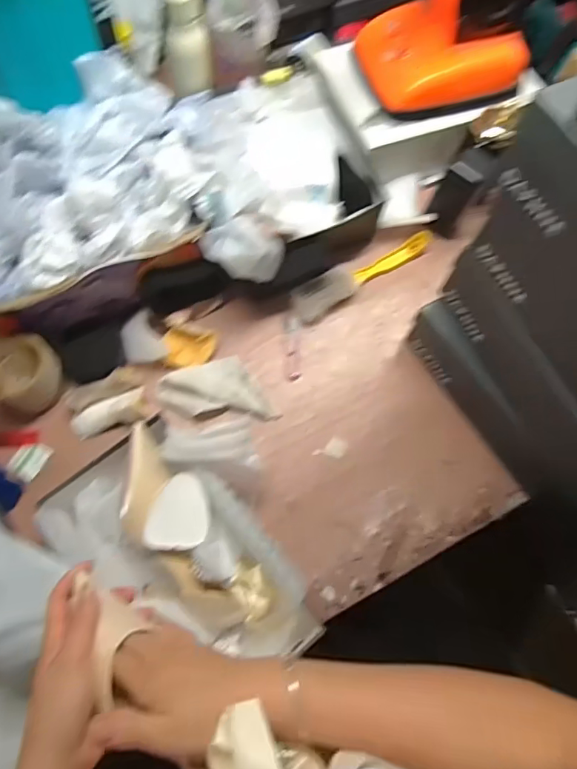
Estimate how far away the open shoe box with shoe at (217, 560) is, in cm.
58.5
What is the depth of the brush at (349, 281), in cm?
76.5
